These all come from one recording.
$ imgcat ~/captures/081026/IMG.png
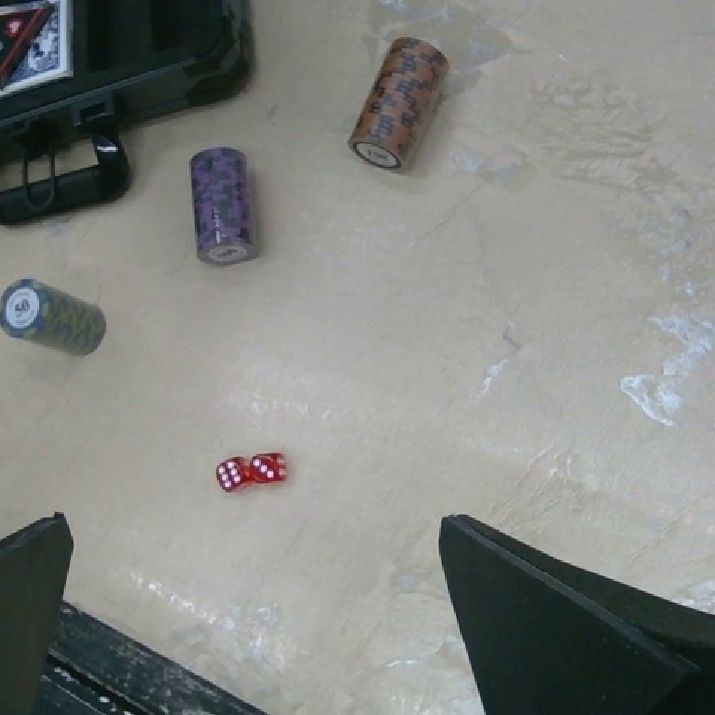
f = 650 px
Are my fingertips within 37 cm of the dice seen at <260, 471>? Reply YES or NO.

YES

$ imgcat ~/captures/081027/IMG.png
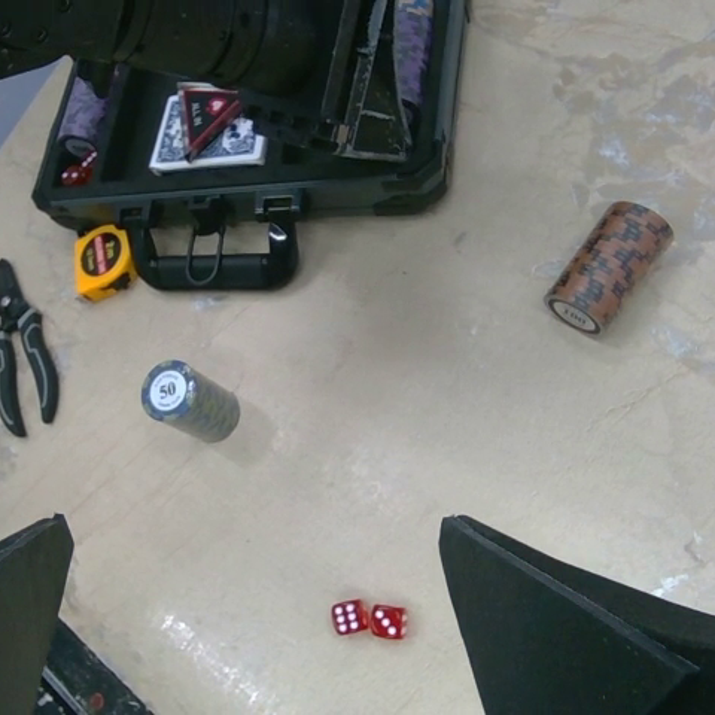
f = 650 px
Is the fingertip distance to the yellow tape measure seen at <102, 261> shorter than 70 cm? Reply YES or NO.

YES

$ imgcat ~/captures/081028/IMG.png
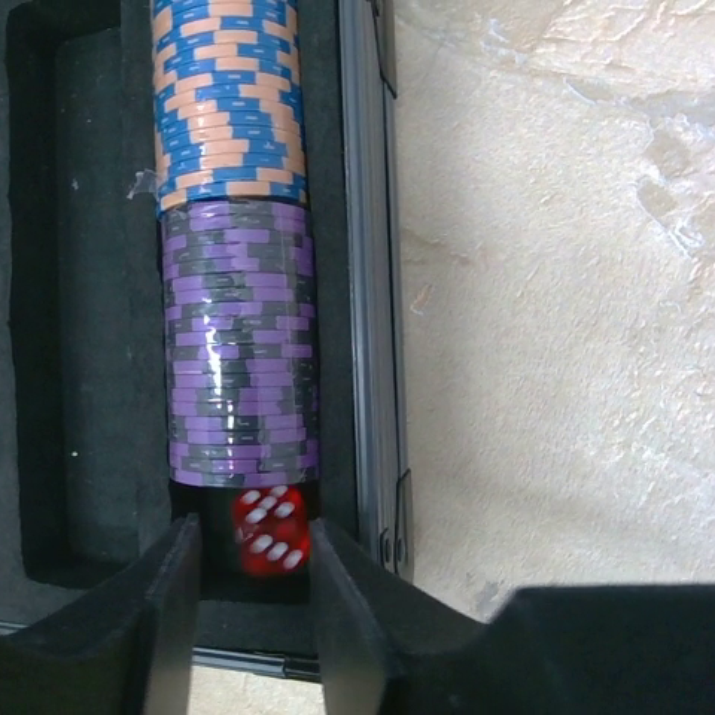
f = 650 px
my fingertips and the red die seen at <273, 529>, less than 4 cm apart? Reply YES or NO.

YES

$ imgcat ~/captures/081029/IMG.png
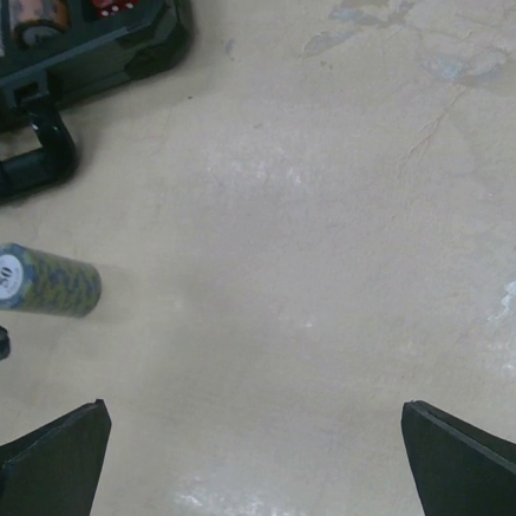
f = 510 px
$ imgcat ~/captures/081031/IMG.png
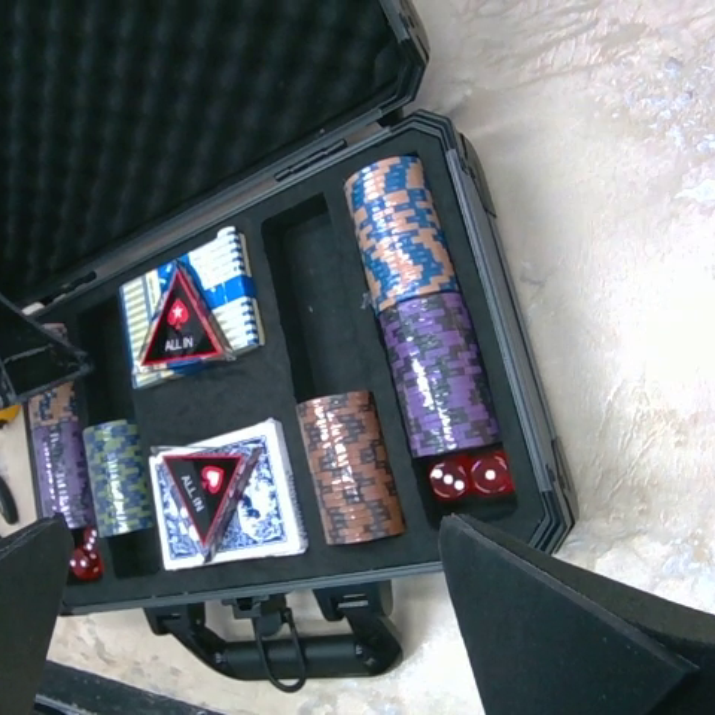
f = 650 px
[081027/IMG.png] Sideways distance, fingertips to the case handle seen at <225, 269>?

Measured sideways from the fingers, the position of the case handle seen at <225, 269> is 2.2 cm left.

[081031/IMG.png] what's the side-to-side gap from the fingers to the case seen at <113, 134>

The left/right displacement of the case seen at <113, 134> relative to the tool tip is 8.2 cm left.

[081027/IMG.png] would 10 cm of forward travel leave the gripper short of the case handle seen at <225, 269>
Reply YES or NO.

YES

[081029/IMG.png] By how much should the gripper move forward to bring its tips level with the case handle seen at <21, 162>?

Measured along the approach axis, the fingertips are short of the case handle seen at <21, 162> by 24.3 cm.

